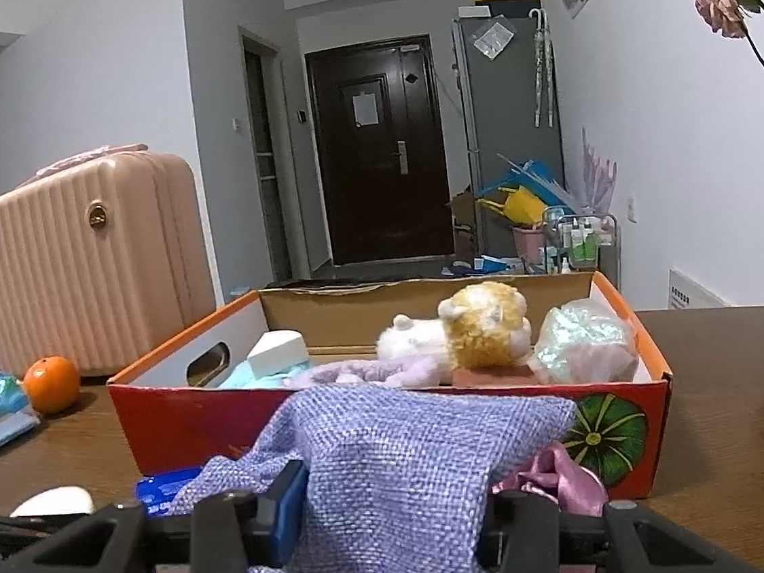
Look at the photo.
(1) Please give distance of the plush at (489,332) from the box at (176,421). Roughly is fine.
Solution: 197 millimeters
(2) Would the plush at (489,332) make it through a 100 millimeters-wide passage? (Y/N)
Solution: Y
(3) Give me the range from the camera to the plush at (489,332). Roughly is fine.
Solution: 306 millimeters
(4) Camera distance of the box at (176,421)? Roughly is fine.
Solution: 284 millimeters
(5) I'd like the distance from the camera to the purple woven pouch. Roughly is fine.
Solution: 110 millimeters
